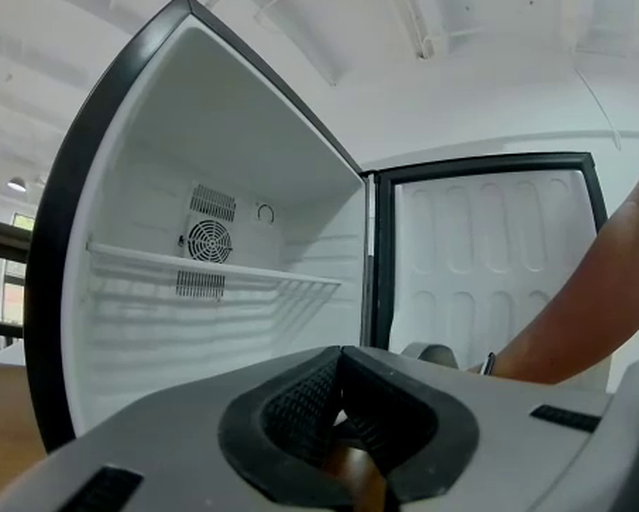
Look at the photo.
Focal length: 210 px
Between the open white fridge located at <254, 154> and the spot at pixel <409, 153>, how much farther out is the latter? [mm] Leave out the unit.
1716
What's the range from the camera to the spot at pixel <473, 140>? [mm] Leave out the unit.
1629
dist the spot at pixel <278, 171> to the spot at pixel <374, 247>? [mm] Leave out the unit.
235
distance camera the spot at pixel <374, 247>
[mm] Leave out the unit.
403
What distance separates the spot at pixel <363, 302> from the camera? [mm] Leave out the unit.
399
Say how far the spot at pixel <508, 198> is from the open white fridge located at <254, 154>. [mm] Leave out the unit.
450
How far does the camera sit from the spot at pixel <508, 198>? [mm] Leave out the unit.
284
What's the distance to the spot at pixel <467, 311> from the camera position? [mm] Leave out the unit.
306
